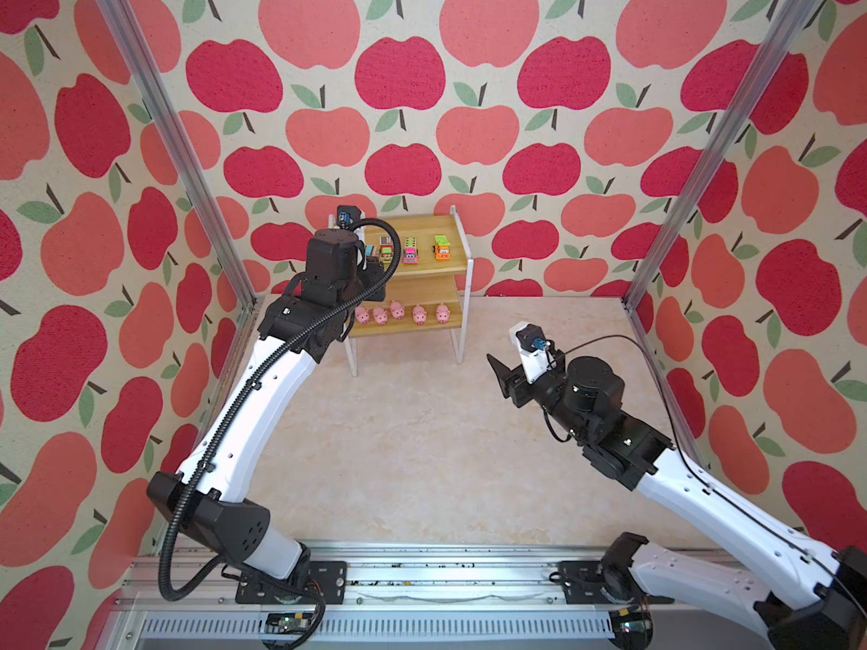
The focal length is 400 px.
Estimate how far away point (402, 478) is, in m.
0.893
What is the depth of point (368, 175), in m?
0.980
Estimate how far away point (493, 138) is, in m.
0.924
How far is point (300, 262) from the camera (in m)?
1.159
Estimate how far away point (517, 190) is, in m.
1.000
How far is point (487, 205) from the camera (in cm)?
103.8
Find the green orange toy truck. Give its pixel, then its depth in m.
(441, 249), 0.834 m
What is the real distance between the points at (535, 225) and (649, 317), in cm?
44.3
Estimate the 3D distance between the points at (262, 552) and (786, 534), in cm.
62.4
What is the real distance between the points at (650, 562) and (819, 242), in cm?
61.4
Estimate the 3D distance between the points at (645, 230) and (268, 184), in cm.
99.4
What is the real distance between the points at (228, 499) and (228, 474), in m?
0.028
